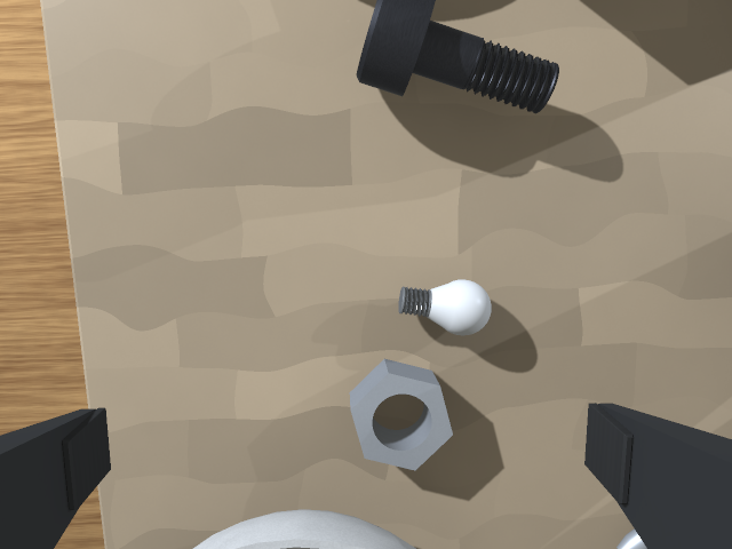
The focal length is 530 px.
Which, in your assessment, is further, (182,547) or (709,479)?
(182,547)

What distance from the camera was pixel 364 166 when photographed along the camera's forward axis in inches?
8.97

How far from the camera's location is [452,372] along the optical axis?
9.54 inches

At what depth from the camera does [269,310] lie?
0.23 metres

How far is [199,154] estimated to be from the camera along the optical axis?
0.22 meters

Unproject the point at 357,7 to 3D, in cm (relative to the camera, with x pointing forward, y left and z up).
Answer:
(21.9, 0.4, 11.0)

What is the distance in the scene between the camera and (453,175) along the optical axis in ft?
0.76

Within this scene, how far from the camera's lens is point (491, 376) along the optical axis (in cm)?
24.4

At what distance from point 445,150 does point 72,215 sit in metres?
0.16

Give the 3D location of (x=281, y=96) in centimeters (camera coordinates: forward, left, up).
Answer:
(22.2, 3.5, 7.4)

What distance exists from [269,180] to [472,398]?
0.437ft

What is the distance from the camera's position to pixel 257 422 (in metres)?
0.24

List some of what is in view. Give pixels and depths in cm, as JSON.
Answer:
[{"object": "nut", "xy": [407, 439], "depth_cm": 23.4}, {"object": "bulb", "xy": [450, 305], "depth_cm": 21.7}, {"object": "bolt", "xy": [448, 57], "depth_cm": 19.6}]

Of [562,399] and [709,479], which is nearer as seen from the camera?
[709,479]

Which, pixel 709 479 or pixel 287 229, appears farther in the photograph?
pixel 287 229

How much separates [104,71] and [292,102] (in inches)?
3.09

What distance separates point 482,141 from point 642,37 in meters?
0.08

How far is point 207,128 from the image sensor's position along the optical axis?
222 mm
